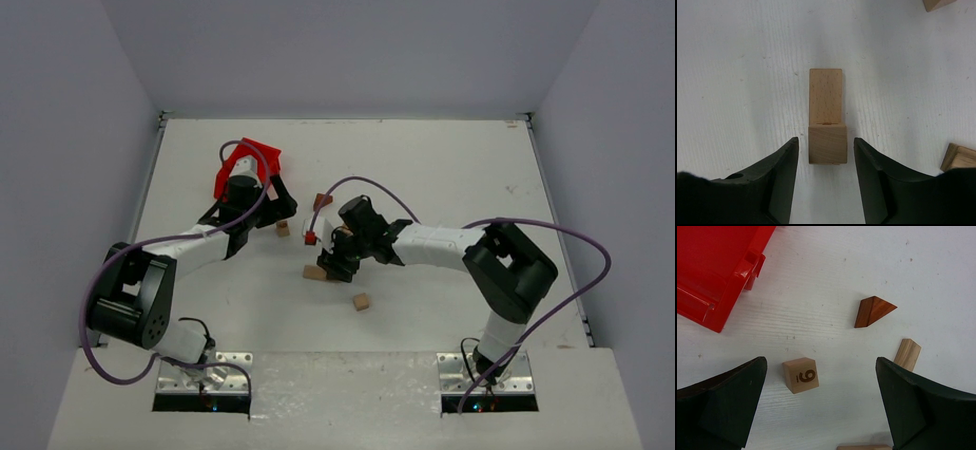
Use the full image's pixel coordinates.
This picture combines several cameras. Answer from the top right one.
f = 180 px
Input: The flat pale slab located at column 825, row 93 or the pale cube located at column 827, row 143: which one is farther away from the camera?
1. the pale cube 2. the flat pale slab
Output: 2
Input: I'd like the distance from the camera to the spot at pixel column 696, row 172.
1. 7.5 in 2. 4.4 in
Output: 1
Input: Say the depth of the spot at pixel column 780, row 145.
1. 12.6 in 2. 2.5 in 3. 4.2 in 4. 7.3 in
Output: 4
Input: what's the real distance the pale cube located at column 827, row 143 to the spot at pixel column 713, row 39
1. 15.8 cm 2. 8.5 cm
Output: 1
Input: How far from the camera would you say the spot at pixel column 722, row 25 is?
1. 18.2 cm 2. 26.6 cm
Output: 1
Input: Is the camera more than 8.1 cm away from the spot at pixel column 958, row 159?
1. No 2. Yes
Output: 2
